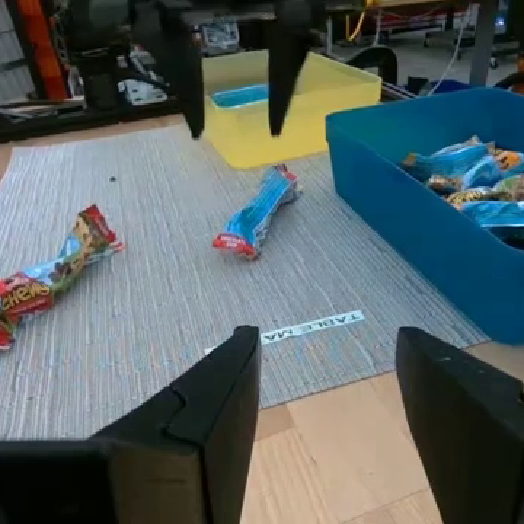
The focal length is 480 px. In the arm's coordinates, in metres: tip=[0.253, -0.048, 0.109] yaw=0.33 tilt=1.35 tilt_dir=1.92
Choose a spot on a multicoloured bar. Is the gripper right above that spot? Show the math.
Multicoloured bar: at (35, 284)
Where the gripper would land: below the picture
Gap right in the picture: about -0.181 m
Gap up in the picture: about 0.169 m
Picture right, in the arm's axes = (cos(yaw), sin(yaw)) = (cos(0.33), sin(0.33)) = (0.946, 0.324)
Picture up, in the arm's axes = (-sin(yaw), cos(yaw)) = (-0.324, 0.946)
Move = gap right * picture right + gap up * picture up = -0.181 * (0.946, 0.324) + 0.169 * (-0.324, 0.946) = (-0.226, 0.101) m
Goal = tip + move = (0.253, -0.048) + (-0.226, 0.101) = (0.027, 0.053) m
Distance to move = sqrt((-0.226)^2 + 0.101^2) = 0.248 m
Lined up (within 0.02 m)? 0.248 >= 0.02, so no
